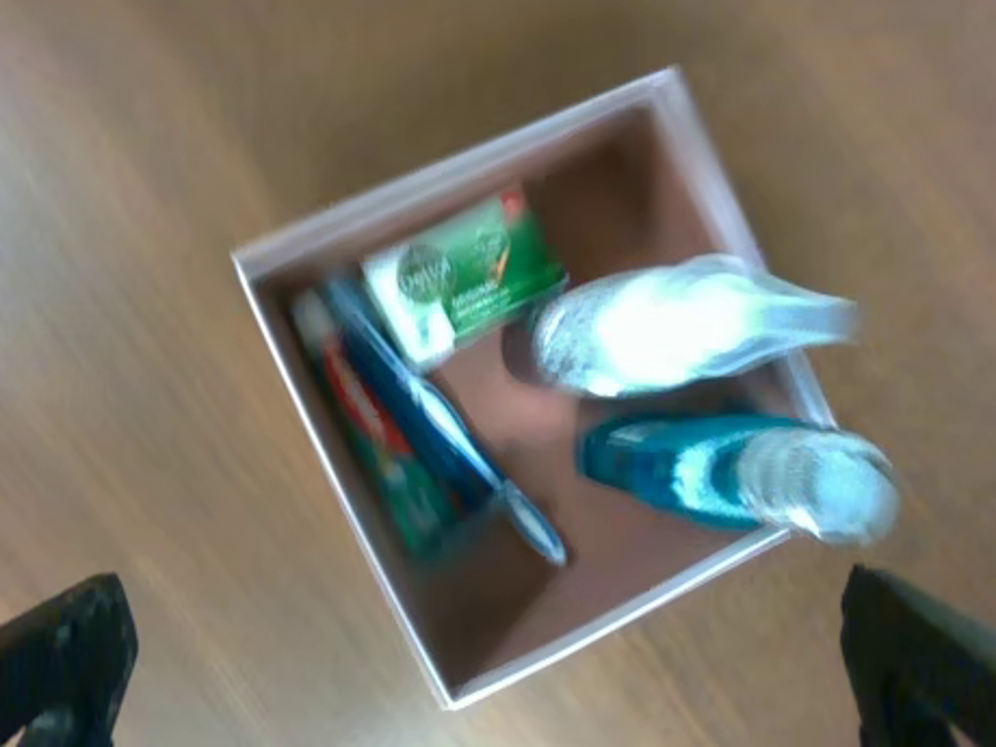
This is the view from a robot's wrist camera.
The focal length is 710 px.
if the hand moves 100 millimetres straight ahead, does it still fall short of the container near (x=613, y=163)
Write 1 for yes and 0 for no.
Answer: 1
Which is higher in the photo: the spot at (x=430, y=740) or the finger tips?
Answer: the finger tips
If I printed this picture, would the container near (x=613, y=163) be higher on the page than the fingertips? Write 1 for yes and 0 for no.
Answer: 1
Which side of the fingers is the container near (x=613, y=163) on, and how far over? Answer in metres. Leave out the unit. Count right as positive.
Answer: +0.071
